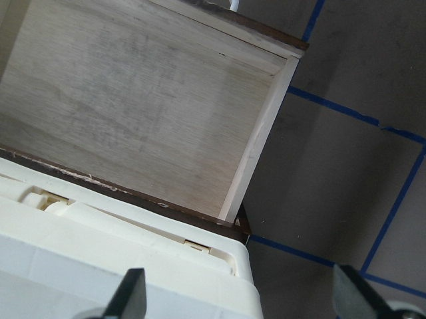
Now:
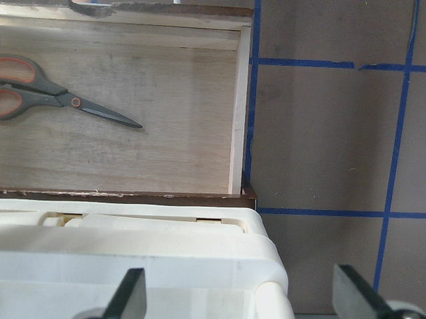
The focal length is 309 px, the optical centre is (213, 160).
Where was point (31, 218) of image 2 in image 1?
[14, 189]
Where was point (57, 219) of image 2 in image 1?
[41, 197]
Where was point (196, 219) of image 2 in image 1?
[185, 241]
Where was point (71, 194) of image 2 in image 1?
[63, 172]
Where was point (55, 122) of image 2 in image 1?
[67, 86]
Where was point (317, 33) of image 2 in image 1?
[354, 81]
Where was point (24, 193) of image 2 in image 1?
[14, 155]
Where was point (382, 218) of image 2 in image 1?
hidden
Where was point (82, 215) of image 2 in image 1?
[68, 201]
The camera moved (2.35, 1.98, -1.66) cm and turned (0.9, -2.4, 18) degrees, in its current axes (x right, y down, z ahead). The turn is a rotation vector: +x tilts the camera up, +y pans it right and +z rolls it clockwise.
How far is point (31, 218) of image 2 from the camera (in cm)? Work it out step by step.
Match in image 1: (14, 189)
Lens distortion: small
Corrected for the turn = (14, 189) rotated by (-0.9, 2.4, -18) degrees = (50, 250)
Disparity in y = 250 - 218 = 32 px
Pixels from centre = 250 - 160 = 90 px
Depth = (focal length * move down - pixels from centre * move ahead) / disparity = (309 * 1.98 - 90 * (-1.66)) / 32 = (611.82 - (-149.4)) / 32 = 761.22 / 32 = 23.8 cm
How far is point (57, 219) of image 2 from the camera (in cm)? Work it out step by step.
Match in image 1: (41, 197)
Lens distortion: small
Corrected for the turn = (41, 197) rotated by (-0.9, 2.4, -18) degrees = (77, 250)
Disparity in y = 250 - 219 = 31 px
Pixels from centre = 250 - 160 = 90 px
Depth = (focal length * move down - pixels from centre * move ahead) / disparity = (309 * 1.98 - 90 * (-1.66)) / 31 = (611.82 - (-149.4)) / 31 = 761.22 / 31 = 24.6 cm
